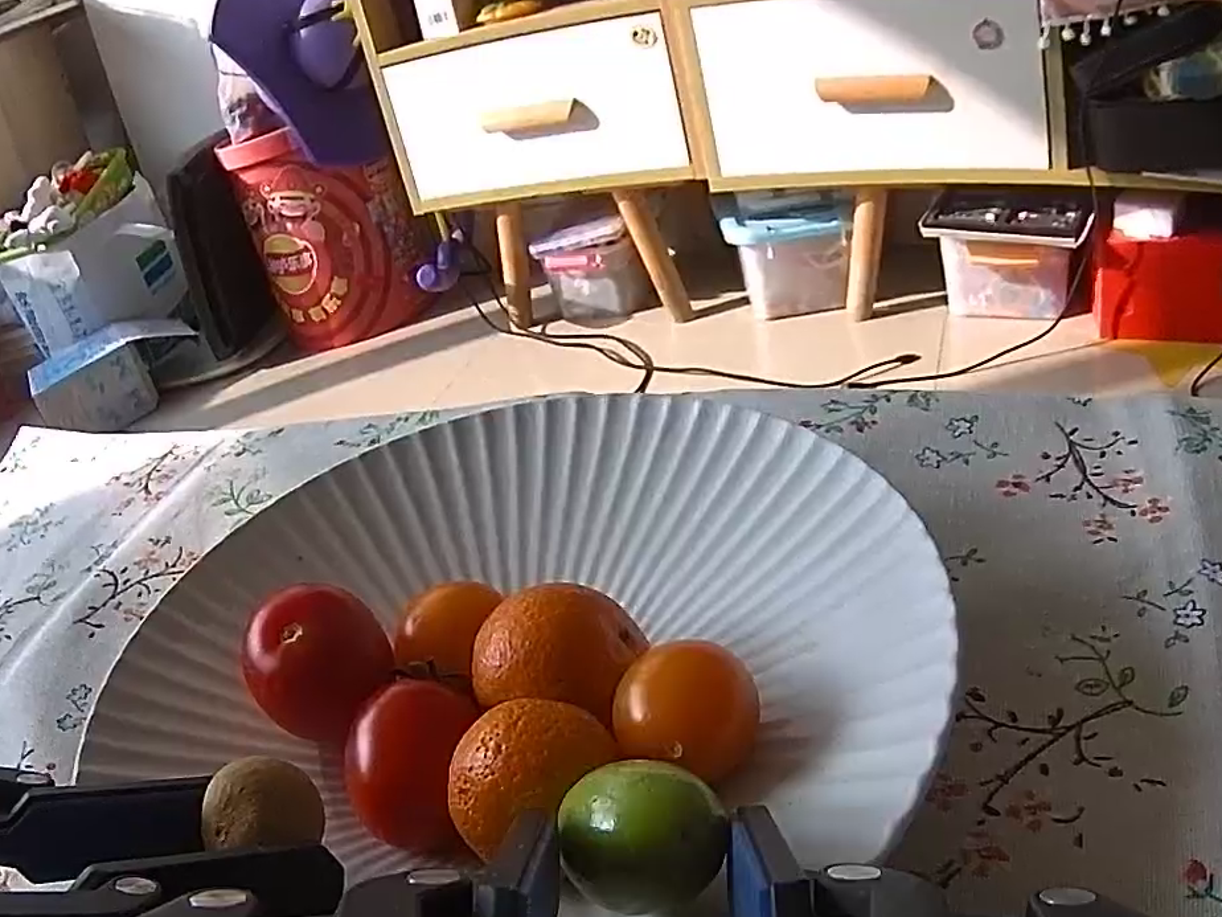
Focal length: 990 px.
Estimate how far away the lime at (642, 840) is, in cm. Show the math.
Real size ≈ 2.3 cm
Endpoints: (642, 760), (642, 915)
Size in pixels = 915 - 760 = 155 px
Depth = focal length * real size / size in pixels = 990 * 2.3 / 155 = 14.7 cm
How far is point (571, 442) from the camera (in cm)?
28.3
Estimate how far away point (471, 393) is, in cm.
113.1
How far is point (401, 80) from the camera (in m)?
1.008
